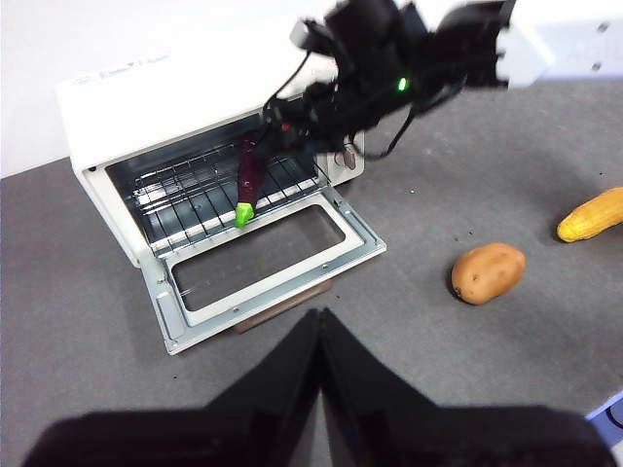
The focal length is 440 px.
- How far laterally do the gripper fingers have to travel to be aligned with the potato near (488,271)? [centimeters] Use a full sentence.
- To line the gripper up with the potato near (488,271), it needs to move 19.6 centimeters right.
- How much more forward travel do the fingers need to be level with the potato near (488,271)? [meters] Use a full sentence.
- Projected onto the approach axis, the distance from the fingertips to the potato near (488,271) comes to 0.365 meters.
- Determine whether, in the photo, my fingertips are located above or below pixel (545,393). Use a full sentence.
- In the photo, the fingertips are above pixel (545,393).
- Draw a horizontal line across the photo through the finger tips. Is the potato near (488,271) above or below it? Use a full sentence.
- In the photo, the potato near (488,271) is above the finger tips.
